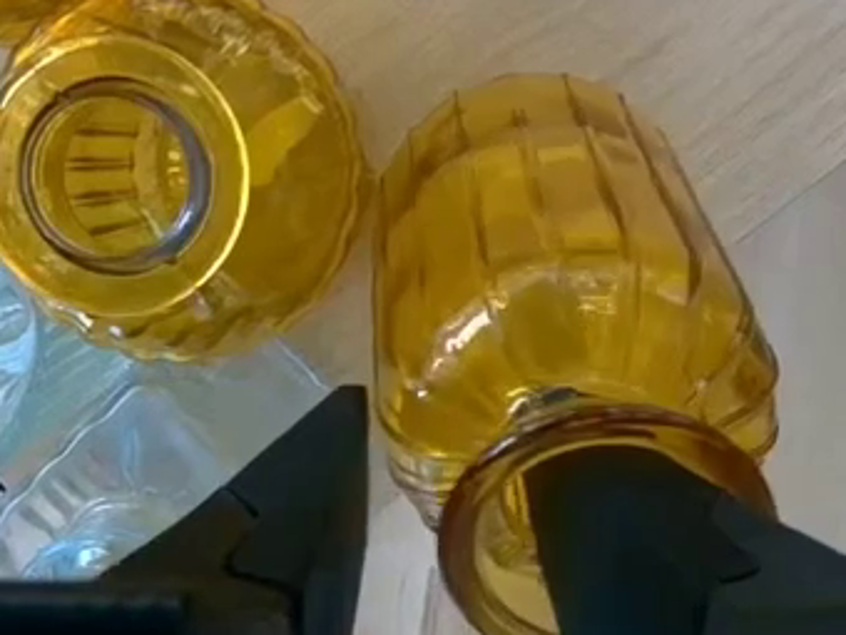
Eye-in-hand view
[request] my fingertips and the yellow vase at (566, 367): how far apart in centimeters? Reply in plain English.
[reply] The distance separating the yellow vase at (566, 367) from the fingertips is 1.9 cm.
